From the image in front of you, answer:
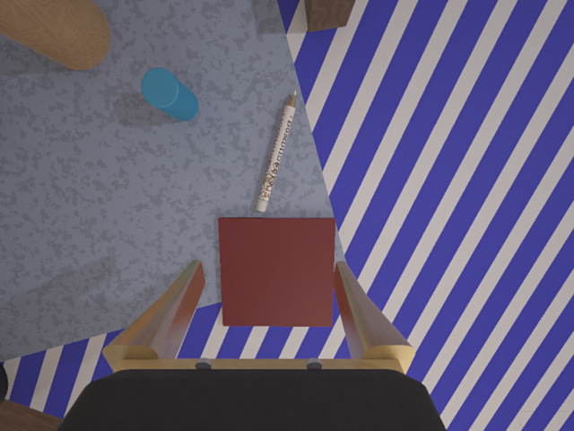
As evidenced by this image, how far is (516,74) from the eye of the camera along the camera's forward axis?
196 mm

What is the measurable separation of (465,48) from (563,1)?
84 mm

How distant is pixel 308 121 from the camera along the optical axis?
203 mm

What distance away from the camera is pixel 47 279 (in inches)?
8.90

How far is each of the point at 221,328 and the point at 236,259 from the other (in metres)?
0.078

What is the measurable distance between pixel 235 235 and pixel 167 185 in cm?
7.8

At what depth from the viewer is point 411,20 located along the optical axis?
191 mm

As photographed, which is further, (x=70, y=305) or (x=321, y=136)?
(x=70, y=305)

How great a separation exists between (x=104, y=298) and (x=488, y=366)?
15.64 inches

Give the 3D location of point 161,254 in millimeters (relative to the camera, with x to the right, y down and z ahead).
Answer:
(-120, 38, 222)

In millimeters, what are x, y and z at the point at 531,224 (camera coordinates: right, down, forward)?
(229, 8, 216)

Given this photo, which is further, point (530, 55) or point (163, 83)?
point (530, 55)

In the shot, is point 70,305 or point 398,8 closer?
point 398,8

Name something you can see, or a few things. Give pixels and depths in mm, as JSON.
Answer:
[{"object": "pen", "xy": [276, 153], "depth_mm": 198}, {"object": "tile", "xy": [277, 271], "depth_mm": 218}, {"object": "cylinder", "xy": [169, 94], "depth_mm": 163}]

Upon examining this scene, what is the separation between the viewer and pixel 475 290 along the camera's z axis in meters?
0.226

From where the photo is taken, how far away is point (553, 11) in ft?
0.620

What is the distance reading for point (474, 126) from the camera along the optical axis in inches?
7.99

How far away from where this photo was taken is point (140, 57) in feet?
0.641
